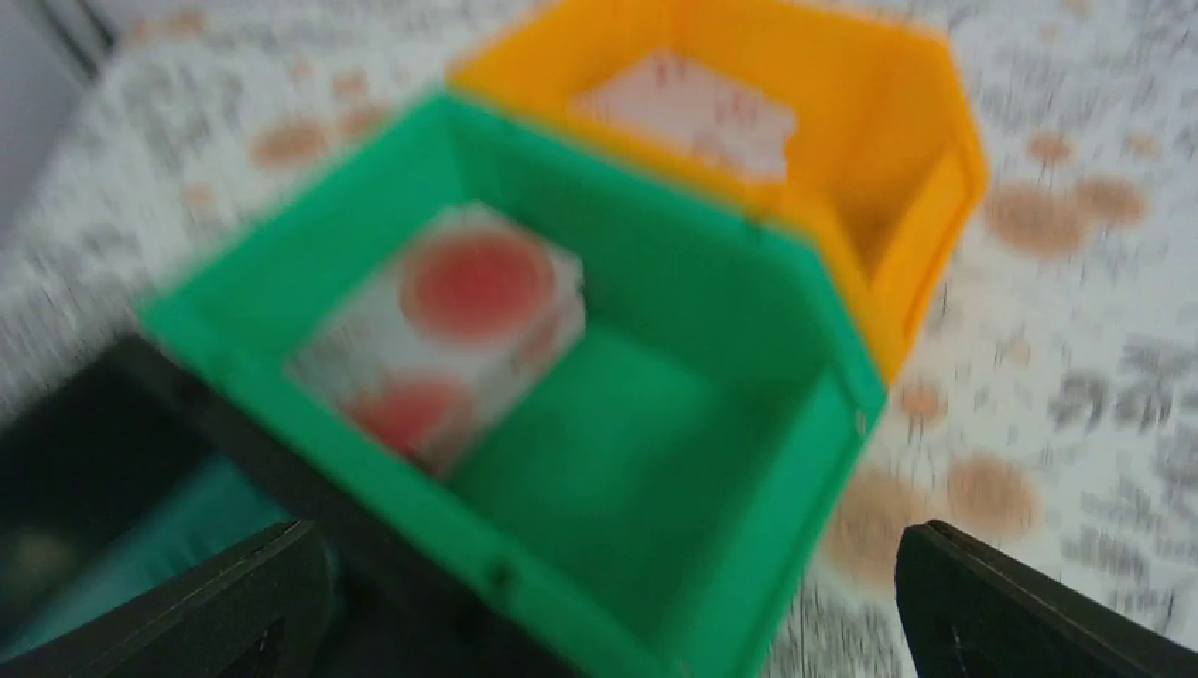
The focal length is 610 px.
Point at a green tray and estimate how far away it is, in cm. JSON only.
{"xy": [626, 519], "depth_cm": 20.2}
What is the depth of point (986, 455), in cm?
21.3
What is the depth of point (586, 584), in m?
0.190
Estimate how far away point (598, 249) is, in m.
0.211
